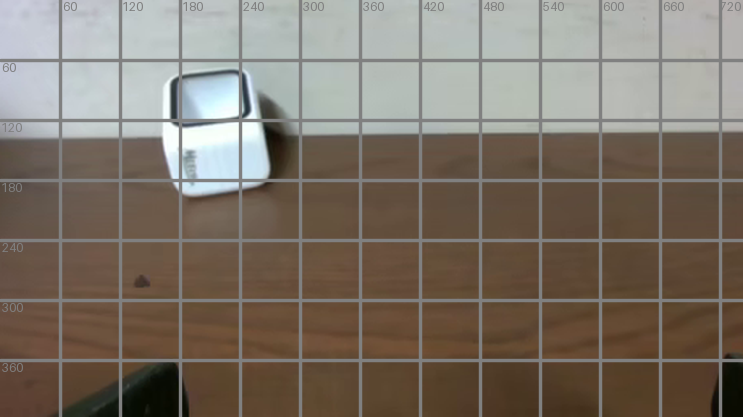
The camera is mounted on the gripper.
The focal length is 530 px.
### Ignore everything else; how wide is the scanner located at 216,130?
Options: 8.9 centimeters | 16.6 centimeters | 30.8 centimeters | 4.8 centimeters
8.9 centimeters

